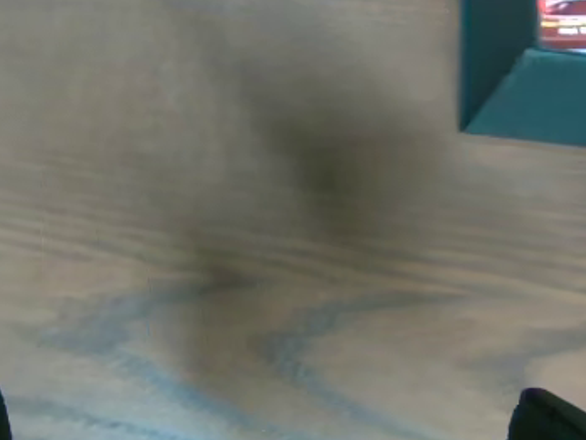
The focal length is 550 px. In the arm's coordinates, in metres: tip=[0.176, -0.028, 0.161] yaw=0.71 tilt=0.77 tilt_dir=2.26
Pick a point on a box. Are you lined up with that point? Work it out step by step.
Box: pixel (549, 96)
Going straight down, the gripper lands at: (244, 406)
Offset right in the picture ≈ 0.143 m
Offset up in the picture ≈ 0.140 m
Picture right, in the arm's axes = (cos(yaw), sin(yaw)) = (cos(0.71), sin(0.71)) = (0.758, 0.652)
Picture up, in the arm's axes = (-sin(yaw), cos(yaw)) = (-0.652, 0.758)
Move = offset right · picture right + offset up · picture up = 0.143 · (0.758, 0.652) + 0.140 · (-0.652, 0.758) = (0.017, 0.199) m
New position = tip + move = (0.176, -0.028) + (0.017, 0.199) = (0.193, 0.171) m
Distance to move = √(0.017² + 0.199²) = 0.200 m
Lined up (within 0.02 m)? 0.200 ≥ 0.02, so no
